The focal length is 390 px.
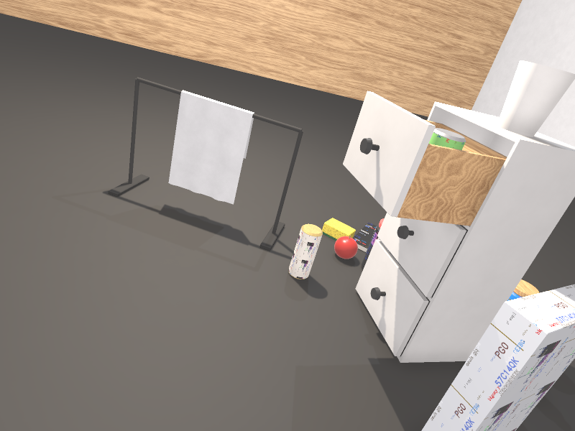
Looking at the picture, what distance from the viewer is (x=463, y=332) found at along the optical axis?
0.79m

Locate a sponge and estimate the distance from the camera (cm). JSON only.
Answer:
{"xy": [337, 229], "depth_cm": 116.4}

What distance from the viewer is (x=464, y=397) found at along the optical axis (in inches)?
21.79

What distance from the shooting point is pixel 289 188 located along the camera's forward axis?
1451 mm

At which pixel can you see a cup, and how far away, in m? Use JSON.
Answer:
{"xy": [532, 97], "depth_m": 0.605}

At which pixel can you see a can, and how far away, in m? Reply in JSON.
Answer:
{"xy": [305, 251], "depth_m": 0.913}

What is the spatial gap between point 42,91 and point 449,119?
1.75m

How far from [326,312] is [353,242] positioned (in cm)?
26.9

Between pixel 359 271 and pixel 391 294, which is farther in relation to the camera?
pixel 359 271

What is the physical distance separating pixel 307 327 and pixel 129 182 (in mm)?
696

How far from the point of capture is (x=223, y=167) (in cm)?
104.1

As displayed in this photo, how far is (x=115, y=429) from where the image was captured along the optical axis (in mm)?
534

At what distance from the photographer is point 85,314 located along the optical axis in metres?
0.70

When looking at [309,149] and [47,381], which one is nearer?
[47,381]

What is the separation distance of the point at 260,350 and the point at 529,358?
1.427 feet

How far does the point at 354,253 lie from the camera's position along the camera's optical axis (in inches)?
42.27

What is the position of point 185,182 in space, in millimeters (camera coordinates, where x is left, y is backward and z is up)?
(287, -1087, 92)

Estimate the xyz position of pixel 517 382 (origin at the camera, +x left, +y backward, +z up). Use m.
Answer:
(-0.304, -0.510, -0.221)

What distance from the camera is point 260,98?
2.83 metres

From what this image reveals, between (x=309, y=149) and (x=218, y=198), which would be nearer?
(x=218, y=198)
